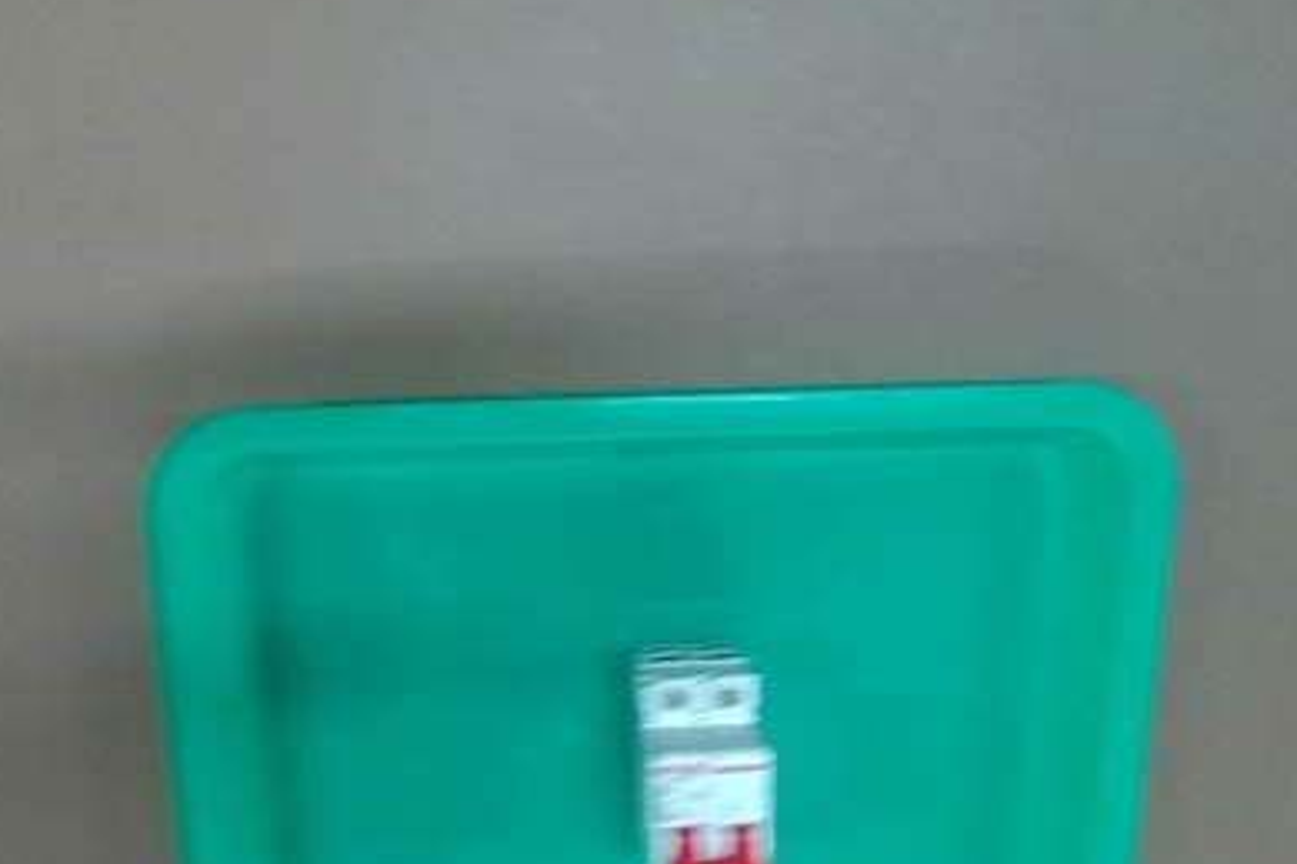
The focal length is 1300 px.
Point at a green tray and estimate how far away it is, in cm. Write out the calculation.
Position in the image: (408, 595)
Opposite edges: (173, 757), (1146, 736)
Size in the image = √((1146 - 173)² + (757 - 736)²) = 973 px
Physical size ≈ 33.3 cm
Depth = focal length × physical size / size in the image = 1300 × 33.3 / 973 = 44.5 cm
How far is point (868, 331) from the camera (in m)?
0.426
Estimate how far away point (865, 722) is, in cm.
46.4
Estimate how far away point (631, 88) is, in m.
0.407
